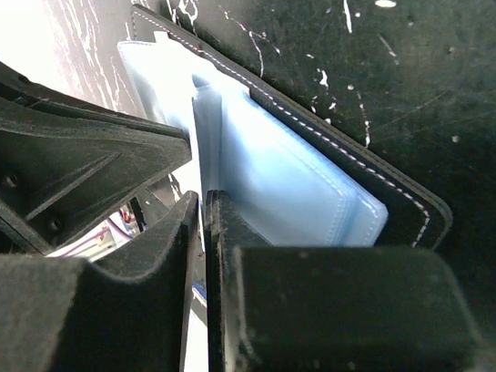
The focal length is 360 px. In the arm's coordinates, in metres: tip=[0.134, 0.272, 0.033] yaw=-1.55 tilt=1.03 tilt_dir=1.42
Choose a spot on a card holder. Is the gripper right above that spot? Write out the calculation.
Card holder: pixel (420, 217)
Spot straight below the gripper: (205, 195)
Offset right in the picture ≈ 0.069 m
Offset up in the picture ≈ 0.049 m, after correcting for the viewing angle (in raw pixels, the point is below the landing spot)
Picture right, in the arm's axes = (cos(yaw), sin(yaw)) = (cos(-1.55), sin(-1.55)) = (0.021, -1.000)
Picture up, in the arm's axes = (-sin(yaw), cos(yaw)) = (1.000, 0.021)
Move = offset right × picture right + offset up × picture up = 0.069 × (0.021, -1.000) + 0.049 × (1.000, 0.021) = (0.050, -0.068) m
Goal = tip + move = (0.134, 0.272) + (0.050, -0.068) = (0.184, 0.204) m
Length of the move = √(0.050² + (-0.068)²) = 0.084 m
Lined up (within 0.02 m)? 0.084 ≥ 0.02, so no
